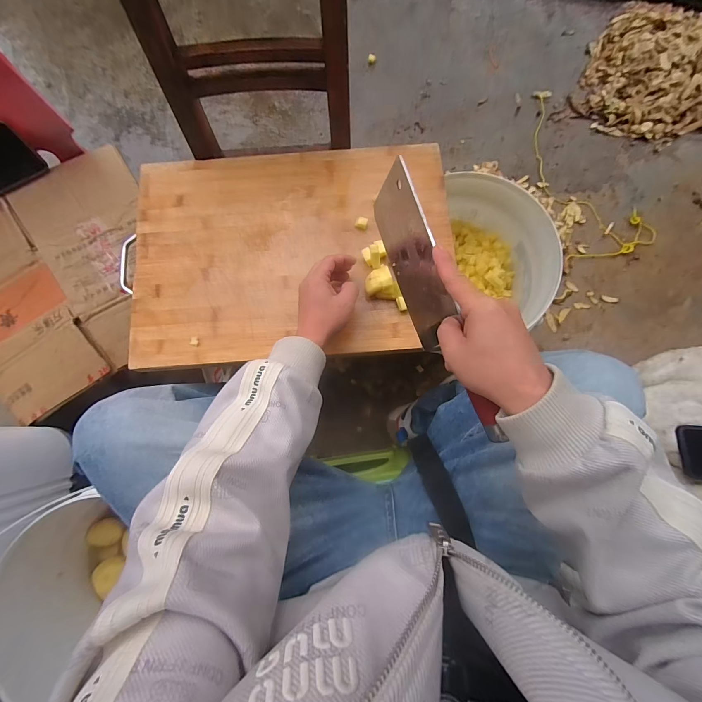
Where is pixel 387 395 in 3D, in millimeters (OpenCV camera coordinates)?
(91, 110, 806)

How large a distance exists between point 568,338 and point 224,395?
85.0cm

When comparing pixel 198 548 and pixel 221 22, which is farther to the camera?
pixel 221 22

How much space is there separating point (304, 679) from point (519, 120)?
1.235m

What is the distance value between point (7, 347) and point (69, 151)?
1.183ft

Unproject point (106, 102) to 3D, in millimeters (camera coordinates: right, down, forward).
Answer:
(-719, -731, 954)

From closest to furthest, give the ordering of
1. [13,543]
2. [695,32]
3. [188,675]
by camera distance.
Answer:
[188,675] < [13,543] < [695,32]

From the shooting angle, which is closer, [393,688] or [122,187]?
[393,688]

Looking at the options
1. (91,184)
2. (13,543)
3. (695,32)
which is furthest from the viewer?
(695,32)

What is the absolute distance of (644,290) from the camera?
854mm

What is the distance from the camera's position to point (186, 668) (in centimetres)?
18.3

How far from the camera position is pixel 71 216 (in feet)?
1.833

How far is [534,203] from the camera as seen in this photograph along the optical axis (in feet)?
1.832

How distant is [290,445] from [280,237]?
0.337 m

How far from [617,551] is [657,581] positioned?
0.029 metres

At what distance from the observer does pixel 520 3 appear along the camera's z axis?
98.9cm

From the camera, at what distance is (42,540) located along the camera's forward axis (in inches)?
19.03

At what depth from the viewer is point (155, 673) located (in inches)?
7.04

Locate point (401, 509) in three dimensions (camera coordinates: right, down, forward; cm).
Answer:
(6.0, 18.7, 38.3)

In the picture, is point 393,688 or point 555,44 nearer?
point 393,688

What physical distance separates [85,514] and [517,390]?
2.262 ft

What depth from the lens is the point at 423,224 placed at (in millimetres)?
314

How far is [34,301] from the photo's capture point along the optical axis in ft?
1.871
